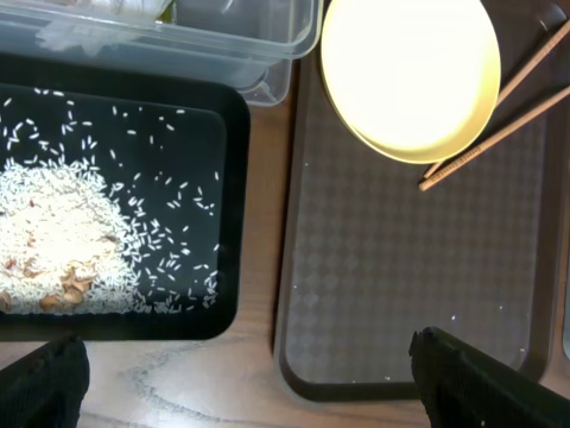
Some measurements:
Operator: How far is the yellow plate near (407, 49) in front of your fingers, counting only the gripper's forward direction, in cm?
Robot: 32.3 cm
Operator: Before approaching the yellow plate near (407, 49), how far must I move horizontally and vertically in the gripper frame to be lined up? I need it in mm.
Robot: right by 152 mm and up by 53 mm
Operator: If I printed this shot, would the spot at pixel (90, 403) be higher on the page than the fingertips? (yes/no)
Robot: no
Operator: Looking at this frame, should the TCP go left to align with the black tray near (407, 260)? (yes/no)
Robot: no
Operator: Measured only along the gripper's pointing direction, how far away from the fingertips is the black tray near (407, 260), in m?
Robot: 0.237 m
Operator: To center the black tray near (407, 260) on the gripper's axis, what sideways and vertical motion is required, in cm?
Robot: right by 15.3 cm and down by 12.7 cm
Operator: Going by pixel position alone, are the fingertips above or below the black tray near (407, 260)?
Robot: below
